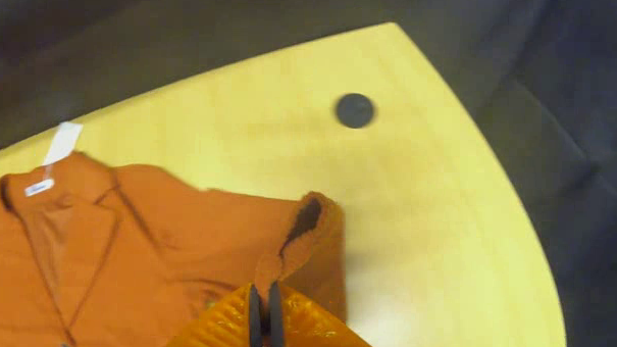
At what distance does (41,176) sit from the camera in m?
0.37

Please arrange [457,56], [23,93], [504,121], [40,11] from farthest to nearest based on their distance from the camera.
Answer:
[504,121] → [457,56] → [23,93] → [40,11]

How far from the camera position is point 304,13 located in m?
0.39

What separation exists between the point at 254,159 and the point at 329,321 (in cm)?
29.0

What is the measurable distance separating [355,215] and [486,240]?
159 millimetres

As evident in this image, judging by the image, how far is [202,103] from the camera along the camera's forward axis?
42.2 centimetres

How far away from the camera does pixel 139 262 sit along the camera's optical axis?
309 mm

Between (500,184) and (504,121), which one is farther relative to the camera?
(504,121)

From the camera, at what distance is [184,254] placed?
332 mm

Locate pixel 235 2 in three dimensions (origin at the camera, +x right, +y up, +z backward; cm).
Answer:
(-7.9, 21.9, -31.8)

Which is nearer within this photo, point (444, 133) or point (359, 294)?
point (359, 294)

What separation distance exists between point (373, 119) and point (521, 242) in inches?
10.10

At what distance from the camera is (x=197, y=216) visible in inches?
13.83

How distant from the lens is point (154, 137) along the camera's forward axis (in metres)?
0.40

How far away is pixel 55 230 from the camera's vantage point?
0.33 meters

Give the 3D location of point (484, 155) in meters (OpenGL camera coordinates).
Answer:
(0.227, 0.020, -0.378)

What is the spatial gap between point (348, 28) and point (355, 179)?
10.56 inches
